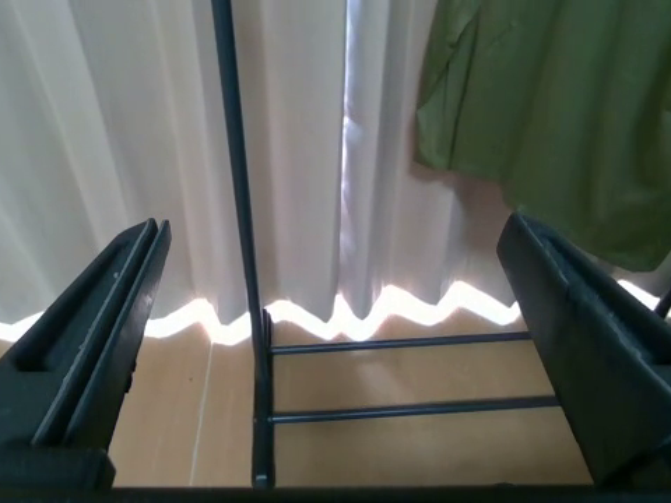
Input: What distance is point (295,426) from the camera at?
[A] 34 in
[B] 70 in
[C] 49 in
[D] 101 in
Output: [A] 34 in
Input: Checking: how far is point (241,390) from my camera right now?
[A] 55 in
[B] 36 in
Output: [B] 36 in
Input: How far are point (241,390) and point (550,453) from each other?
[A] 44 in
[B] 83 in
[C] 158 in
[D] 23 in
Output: [D] 23 in
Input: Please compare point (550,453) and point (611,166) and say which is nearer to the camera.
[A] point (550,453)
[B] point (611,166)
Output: [B] point (611,166)
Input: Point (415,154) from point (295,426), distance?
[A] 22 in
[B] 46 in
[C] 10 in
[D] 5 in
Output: [A] 22 in
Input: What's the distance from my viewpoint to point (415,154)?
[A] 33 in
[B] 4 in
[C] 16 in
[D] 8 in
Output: [A] 33 in
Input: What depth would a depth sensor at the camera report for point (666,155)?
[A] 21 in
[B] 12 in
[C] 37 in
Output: [A] 21 in
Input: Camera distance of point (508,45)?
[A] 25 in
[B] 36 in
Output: [A] 25 in
